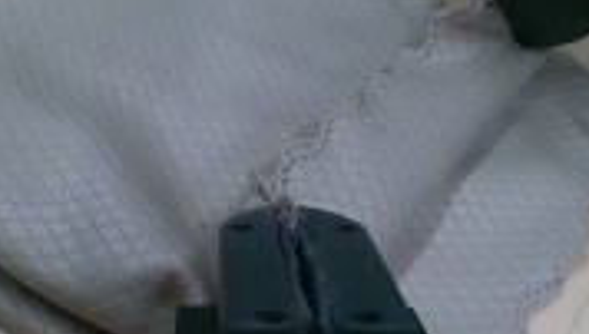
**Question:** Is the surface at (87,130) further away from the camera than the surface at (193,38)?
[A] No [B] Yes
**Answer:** A

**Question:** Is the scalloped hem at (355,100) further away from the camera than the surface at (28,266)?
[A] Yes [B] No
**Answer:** A

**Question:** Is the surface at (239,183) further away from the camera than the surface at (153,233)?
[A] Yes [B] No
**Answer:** A

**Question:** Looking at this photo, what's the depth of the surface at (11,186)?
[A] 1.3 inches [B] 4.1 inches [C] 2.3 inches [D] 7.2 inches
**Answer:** B

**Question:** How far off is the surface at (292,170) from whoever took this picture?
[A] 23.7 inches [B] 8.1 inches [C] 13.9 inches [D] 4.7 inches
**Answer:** D

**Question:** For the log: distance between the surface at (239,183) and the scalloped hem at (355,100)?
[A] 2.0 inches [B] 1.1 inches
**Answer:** B

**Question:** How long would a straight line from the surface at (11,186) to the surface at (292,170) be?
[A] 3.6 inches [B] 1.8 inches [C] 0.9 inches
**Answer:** B

